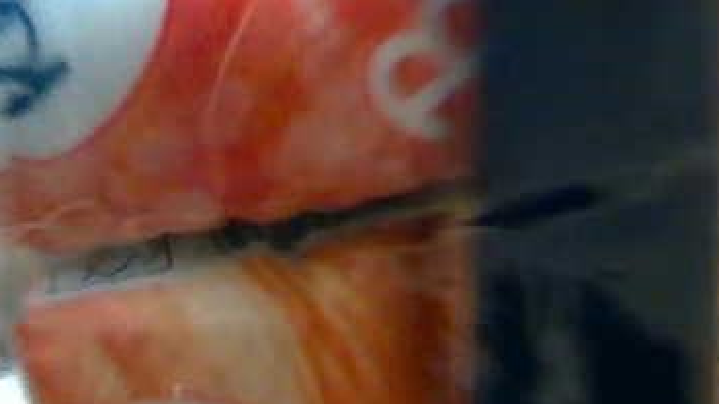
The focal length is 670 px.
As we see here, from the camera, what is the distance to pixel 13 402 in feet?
0.294

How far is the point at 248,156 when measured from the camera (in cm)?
5.2

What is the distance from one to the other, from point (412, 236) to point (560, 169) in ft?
0.044

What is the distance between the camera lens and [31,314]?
53 mm

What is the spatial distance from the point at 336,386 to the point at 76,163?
0.028 m

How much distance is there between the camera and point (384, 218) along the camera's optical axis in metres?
0.055

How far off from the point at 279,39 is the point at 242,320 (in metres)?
0.022

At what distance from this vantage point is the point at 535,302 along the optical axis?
0.186ft

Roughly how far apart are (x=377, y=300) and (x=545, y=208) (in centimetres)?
1.6

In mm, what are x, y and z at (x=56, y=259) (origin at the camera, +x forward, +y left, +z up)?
(53, 25, -5)

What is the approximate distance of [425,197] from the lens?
0.055m

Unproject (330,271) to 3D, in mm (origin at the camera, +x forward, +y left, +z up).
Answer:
(56, 2, -6)

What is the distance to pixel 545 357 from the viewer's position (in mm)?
58

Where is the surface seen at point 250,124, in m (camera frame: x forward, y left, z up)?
(0.051, 0.008, 0.006)

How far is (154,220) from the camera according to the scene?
2.07 inches

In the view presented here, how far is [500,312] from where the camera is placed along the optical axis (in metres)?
0.057

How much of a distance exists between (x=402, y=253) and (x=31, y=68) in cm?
3.3
